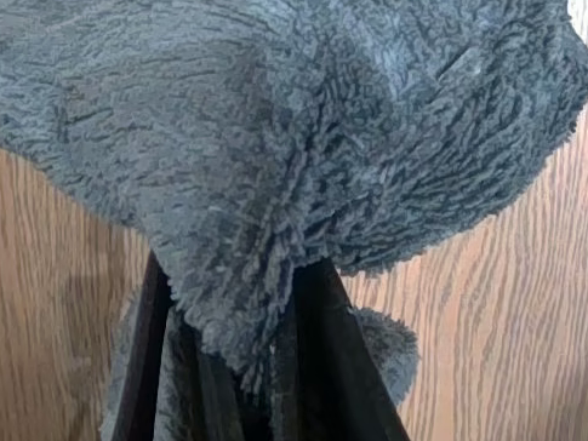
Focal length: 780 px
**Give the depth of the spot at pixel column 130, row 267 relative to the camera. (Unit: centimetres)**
48.6 centimetres

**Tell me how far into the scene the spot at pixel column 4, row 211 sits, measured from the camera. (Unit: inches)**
18.2 inches

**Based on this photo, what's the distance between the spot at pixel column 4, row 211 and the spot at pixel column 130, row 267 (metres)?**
0.086 metres

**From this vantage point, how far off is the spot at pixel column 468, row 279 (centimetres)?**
52.2 centimetres

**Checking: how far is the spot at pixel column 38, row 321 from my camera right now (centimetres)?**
48.6 centimetres

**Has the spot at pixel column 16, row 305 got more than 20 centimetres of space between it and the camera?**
yes

